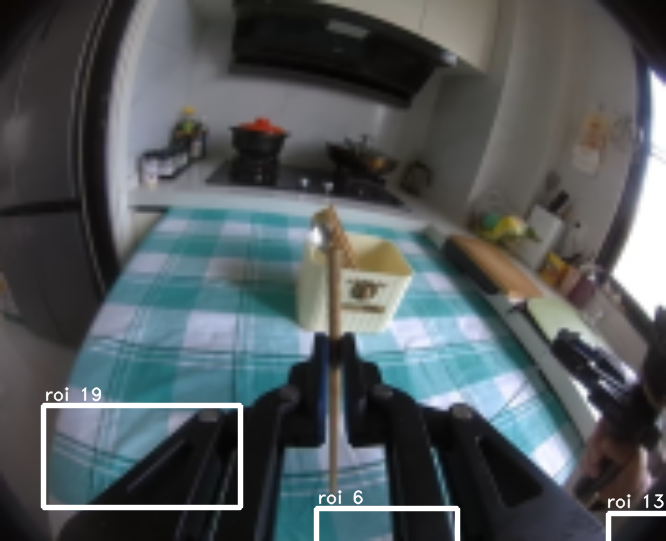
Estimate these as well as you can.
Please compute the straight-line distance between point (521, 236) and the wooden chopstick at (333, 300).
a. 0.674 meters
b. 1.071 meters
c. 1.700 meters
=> b
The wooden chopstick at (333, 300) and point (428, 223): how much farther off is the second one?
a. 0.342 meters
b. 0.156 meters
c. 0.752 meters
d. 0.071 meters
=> c
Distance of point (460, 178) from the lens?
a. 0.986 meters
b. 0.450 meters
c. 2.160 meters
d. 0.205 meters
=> a
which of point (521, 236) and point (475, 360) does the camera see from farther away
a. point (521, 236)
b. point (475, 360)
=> a
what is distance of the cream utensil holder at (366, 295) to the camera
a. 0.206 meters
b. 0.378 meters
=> b
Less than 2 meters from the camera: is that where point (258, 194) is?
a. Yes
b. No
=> a
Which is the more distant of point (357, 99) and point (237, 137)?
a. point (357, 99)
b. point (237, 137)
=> a
